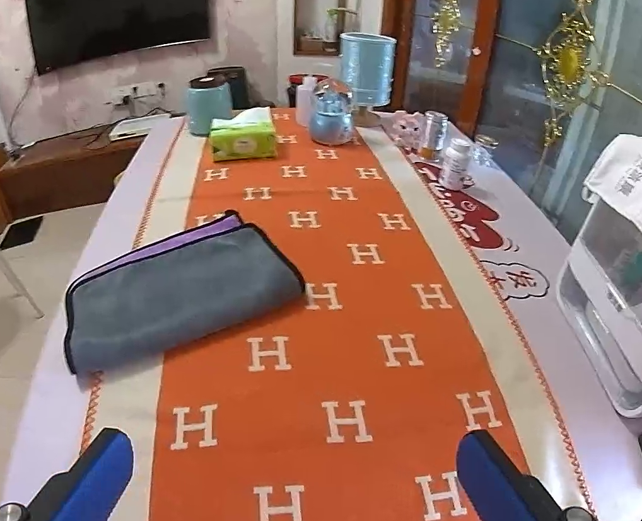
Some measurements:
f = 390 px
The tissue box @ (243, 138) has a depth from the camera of 760 mm.
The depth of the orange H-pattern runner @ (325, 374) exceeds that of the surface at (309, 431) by 54 mm.
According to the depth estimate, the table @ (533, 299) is 527 mm from the camera.
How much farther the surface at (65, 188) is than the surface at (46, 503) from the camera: 1872 mm.
